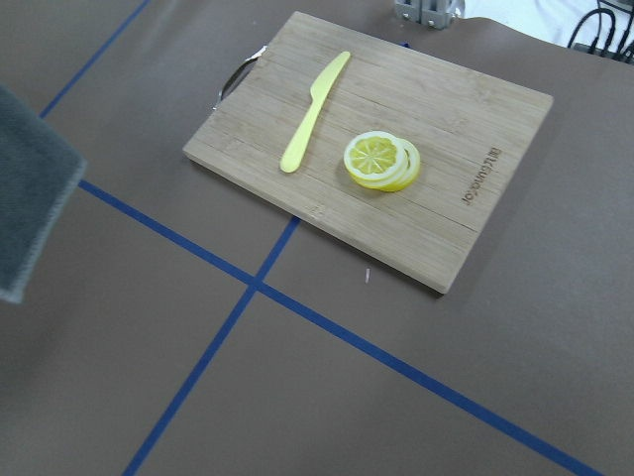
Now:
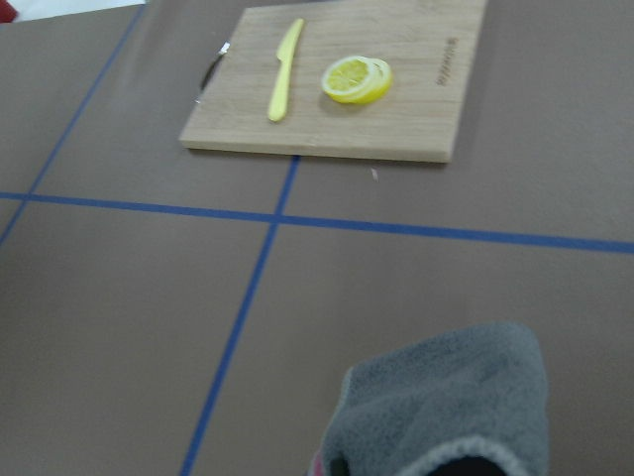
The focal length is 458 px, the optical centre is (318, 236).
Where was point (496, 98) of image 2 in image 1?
[516, 237]
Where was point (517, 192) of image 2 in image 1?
[498, 357]
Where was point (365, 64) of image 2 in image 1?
[394, 148]
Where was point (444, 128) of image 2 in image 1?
[451, 256]
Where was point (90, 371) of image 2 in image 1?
[33, 376]
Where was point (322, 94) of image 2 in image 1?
[341, 162]
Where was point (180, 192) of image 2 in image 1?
[168, 210]
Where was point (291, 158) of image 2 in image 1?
[291, 218]
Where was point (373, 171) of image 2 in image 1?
[367, 270]
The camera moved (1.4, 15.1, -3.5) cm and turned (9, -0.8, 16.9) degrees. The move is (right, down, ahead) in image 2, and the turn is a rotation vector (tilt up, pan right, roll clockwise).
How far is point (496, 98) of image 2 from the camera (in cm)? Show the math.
In image 1: (516, 237)
Lens distortion: small
Without the rotation = (516, 237) rotated by (-9, 0.8, -16.9) degrees = (526, 249)
Disparity in y = 249 − 98 = 151 px
Pixels from centre = 249 − 236 = 13 px
Depth = (focal length × move down − pixels from centre × move ahead) / disparity = (458 × 15.1 − 13 × (-3.5)) / 151 = (6915.8 − (-45.5)) / 151 = 6961.3 / 151 = 46.1 cm
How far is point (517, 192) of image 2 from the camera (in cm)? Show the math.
In image 1: (498, 357)
Lens distortion: small
Without the rotation = (498, 357) rotated by (-9, 0.8, -16.9) degrees = (554, 375)
Disparity in y = 375 − 192 = 183 px
Pixels from centre = 375 − 236 = 139 px
Depth = (focal length × move down − pixels from centre × move ahead) / disparity = (458 × 15.1 − 139 × (-3.5)) / 183 = (6915.8 − (-486.5)) / 183 = 7402.3 / 183 = 40.4 cm
